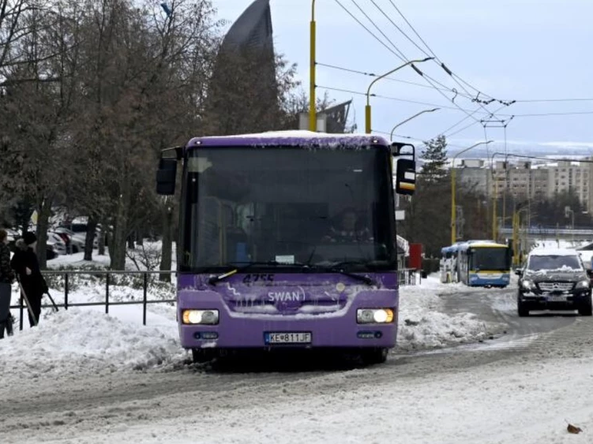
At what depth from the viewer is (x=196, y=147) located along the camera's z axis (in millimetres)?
14051

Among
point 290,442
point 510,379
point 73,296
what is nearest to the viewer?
point 290,442

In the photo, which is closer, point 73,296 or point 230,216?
point 230,216

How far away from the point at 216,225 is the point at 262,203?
2.01 feet

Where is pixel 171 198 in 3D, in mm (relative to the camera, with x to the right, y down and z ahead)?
(-4462, -847, 40711)

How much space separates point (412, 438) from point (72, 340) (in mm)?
8143

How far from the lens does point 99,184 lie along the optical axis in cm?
3849

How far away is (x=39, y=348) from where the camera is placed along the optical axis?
584 inches

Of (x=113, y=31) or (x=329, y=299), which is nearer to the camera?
(x=329, y=299)

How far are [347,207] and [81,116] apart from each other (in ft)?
61.1

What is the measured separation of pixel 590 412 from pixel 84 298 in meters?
12.8

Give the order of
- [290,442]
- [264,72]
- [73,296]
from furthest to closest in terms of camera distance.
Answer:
[264,72] > [73,296] > [290,442]

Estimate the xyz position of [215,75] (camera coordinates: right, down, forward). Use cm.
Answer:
(-298, -543, 4214)

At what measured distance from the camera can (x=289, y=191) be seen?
13922 millimetres

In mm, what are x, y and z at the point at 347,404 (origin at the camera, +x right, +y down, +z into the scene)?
(448, 1624, 10118)

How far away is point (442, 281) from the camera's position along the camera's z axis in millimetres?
77993

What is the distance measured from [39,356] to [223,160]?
11.4 ft

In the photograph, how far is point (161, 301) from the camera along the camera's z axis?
22770 mm

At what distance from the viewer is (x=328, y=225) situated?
45.1ft

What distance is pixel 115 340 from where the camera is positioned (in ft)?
52.0

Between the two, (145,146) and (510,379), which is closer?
(510,379)

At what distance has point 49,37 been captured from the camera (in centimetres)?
2624

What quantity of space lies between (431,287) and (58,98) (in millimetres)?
34122
